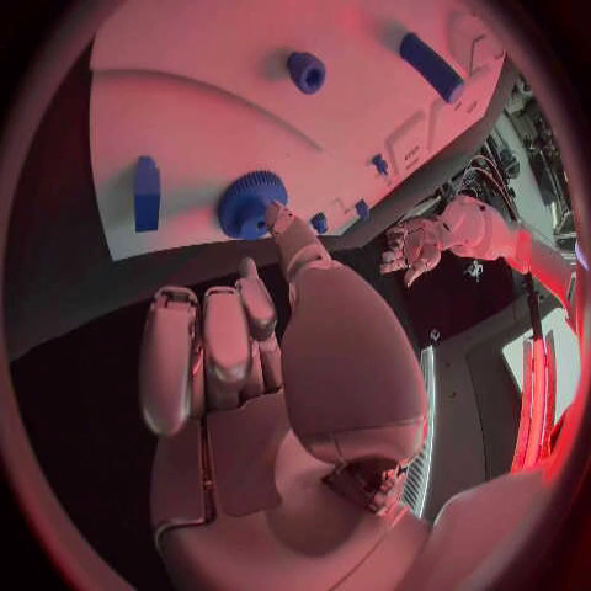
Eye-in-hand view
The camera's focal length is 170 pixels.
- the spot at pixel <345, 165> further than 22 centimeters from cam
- nope
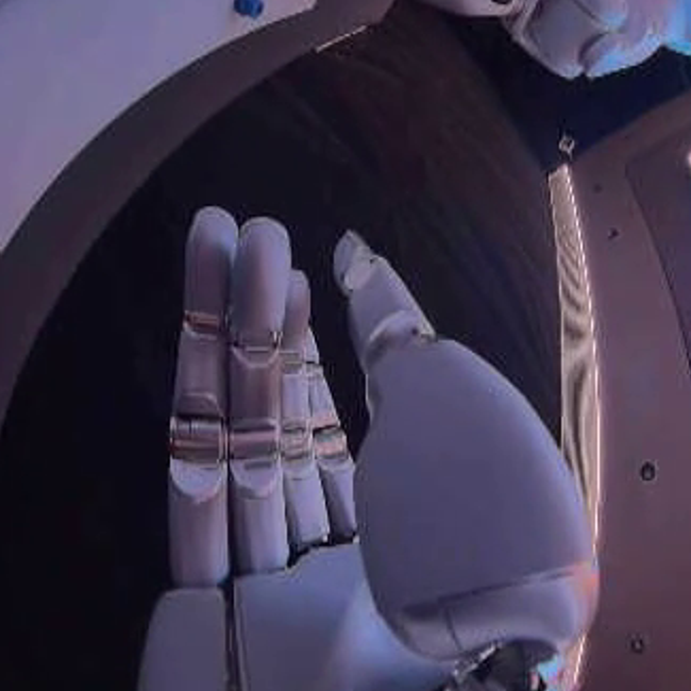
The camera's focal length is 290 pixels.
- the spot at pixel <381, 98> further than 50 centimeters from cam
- yep
